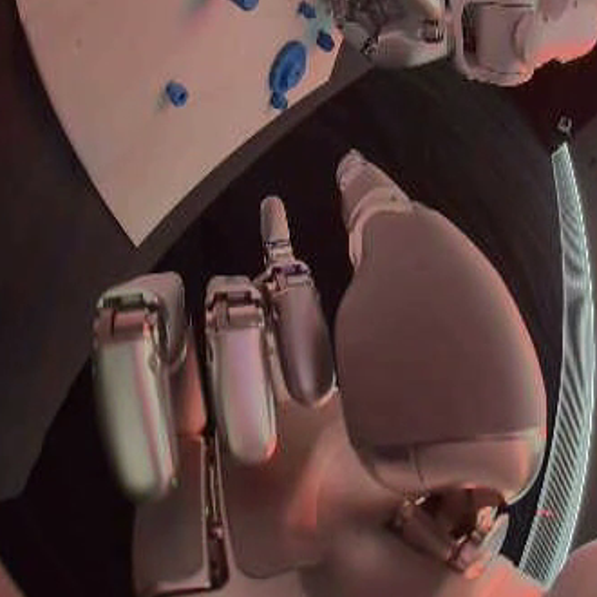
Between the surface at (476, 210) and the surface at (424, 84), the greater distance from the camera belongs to the surface at (424, 84).
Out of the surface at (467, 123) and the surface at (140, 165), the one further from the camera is the surface at (467, 123).
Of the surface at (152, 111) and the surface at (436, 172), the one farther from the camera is the surface at (436, 172).
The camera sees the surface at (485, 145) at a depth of 43.1 inches.
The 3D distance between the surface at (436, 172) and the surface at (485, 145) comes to 24.8 inches.
